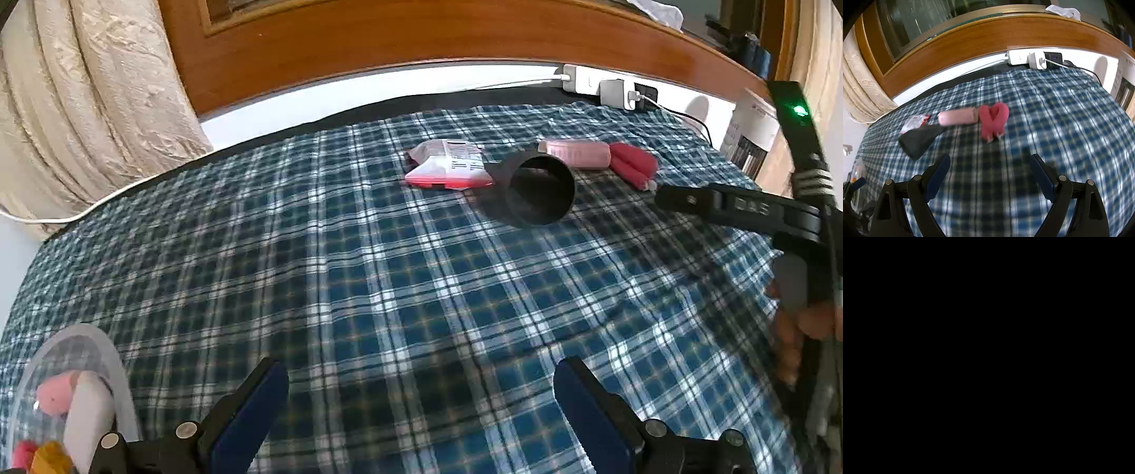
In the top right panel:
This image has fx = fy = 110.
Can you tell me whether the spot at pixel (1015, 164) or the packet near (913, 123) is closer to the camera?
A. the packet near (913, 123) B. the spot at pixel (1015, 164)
B
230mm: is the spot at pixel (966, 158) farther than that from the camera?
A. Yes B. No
B
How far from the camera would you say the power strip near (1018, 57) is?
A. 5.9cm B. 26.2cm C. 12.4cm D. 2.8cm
B
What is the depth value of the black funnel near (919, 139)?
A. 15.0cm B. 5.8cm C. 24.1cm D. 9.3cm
A
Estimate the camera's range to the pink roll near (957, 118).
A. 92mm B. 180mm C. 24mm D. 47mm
B
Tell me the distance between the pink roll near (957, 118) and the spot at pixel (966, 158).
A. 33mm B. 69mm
B
